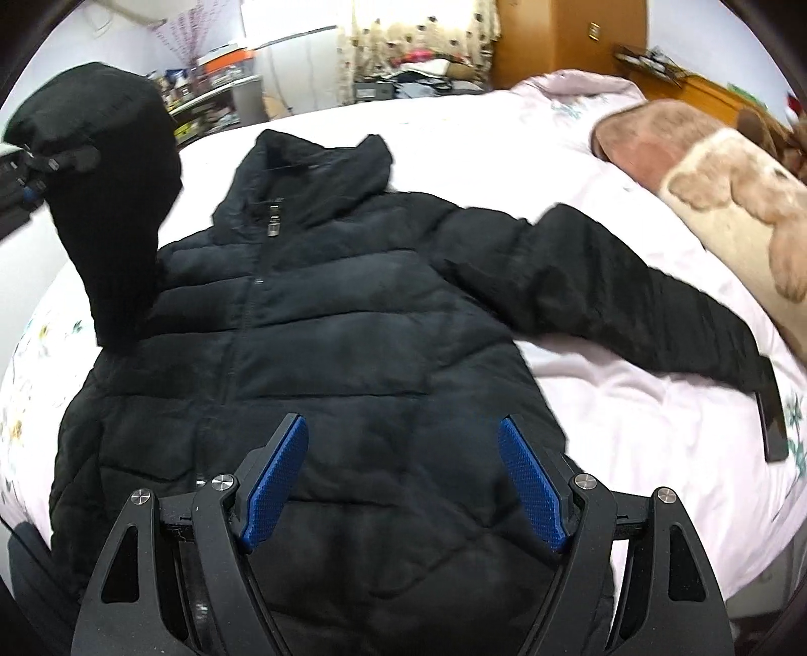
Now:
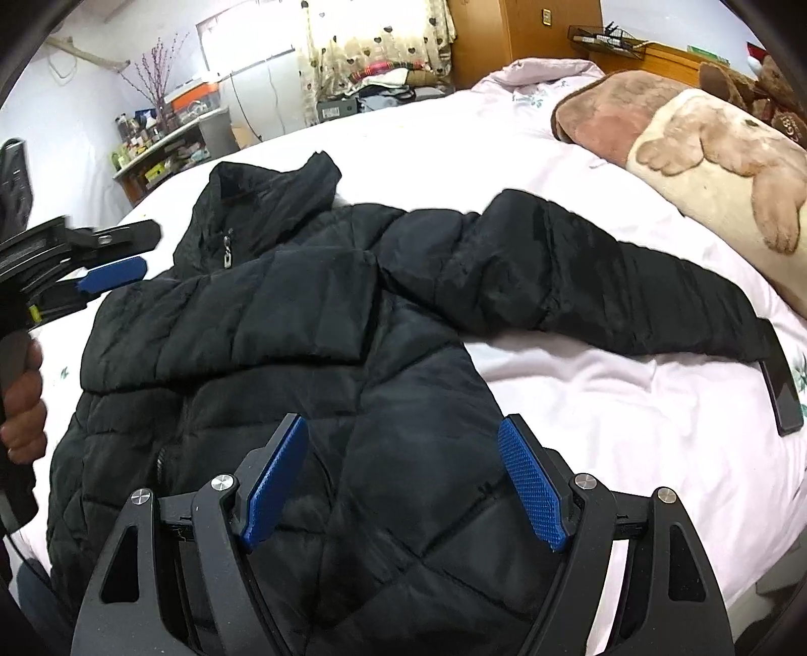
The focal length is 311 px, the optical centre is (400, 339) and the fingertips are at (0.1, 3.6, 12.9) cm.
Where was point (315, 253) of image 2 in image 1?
[378, 235]
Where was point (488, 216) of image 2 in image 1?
[544, 227]
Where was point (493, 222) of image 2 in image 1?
[549, 234]
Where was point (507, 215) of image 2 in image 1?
[561, 230]
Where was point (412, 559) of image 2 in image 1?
[480, 531]
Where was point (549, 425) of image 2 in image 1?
[580, 423]
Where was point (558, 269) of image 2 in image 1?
[603, 285]
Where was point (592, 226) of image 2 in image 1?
[629, 250]
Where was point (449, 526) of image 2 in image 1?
[502, 508]
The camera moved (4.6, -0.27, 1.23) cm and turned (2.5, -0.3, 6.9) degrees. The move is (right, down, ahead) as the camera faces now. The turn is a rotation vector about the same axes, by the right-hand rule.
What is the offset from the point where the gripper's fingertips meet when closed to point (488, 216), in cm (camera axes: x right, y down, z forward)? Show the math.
In image 1: (544, 227)
Lens distortion: too large to triangulate
Depth ≈ 25.3 cm
Right of the camera ≈ 7.8 cm
Down from the camera ≈ -11.0 cm
From the fingertips = (right, down, depth) - fingertips = (7.8, -11.0, 25.3) - (0.1, 3.6, 12.9) = (7.7, -14.6, 12.4) cm
Would the fingertips close on that exact spot? no
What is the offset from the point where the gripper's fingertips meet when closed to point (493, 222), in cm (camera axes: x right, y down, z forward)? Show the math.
In image 1: (549, 234)
Lens distortion: too large to triangulate
Depth ≈ 24.2 cm
Right of the camera ≈ 7.9 cm
Down from the camera ≈ -9.9 cm
From the fingertips = (right, down, depth) - fingertips = (7.9, -9.9, 24.2) - (0.1, 3.6, 12.9) = (7.8, -13.5, 11.3) cm
Would the fingertips close on that exact spot? no
